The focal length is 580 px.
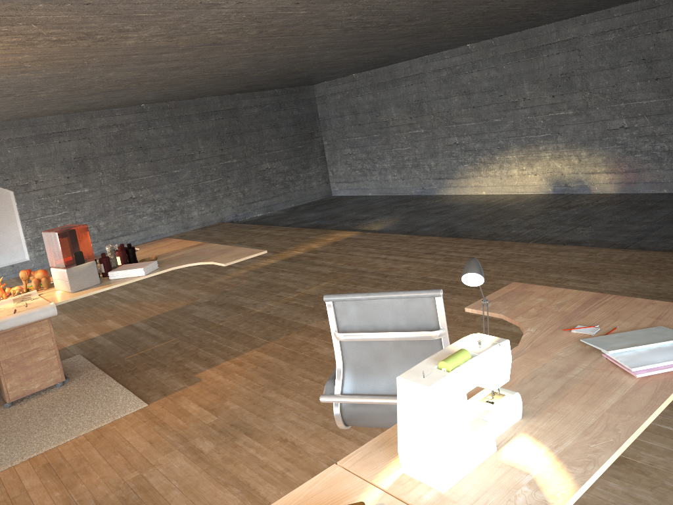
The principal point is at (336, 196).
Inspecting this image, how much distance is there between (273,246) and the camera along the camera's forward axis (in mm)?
8387

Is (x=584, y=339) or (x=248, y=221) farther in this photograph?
(x=248, y=221)

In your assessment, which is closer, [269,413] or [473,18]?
[269,413]

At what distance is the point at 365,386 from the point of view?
213 centimetres

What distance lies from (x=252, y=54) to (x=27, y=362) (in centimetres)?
384

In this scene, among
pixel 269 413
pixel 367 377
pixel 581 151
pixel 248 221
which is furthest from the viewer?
pixel 248 221

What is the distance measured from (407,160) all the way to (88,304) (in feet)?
22.0

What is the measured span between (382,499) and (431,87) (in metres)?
9.82

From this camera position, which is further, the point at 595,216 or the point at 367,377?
the point at 595,216

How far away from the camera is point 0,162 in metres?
9.36

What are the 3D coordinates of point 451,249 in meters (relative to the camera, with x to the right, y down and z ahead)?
(1.30, 0.60, 6.52)

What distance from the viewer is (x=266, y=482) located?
2770 millimetres

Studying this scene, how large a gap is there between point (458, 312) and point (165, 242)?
2.94m

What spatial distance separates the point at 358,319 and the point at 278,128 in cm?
1084

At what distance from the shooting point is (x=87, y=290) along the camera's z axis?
418cm

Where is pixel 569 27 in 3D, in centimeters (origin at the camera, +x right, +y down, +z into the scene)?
(340, -246, 846)

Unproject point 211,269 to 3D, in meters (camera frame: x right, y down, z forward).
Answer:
(-1.63, 0.96, 7.57)

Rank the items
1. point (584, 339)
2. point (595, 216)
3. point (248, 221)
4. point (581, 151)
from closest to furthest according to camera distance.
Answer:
point (584, 339) → point (595, 216) → point (581, 151) → point (248, 221)

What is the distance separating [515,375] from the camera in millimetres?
1865

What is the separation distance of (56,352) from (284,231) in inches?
208

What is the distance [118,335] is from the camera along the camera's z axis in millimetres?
5444

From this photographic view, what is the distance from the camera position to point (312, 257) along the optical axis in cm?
730

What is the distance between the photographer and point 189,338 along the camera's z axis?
5009mm
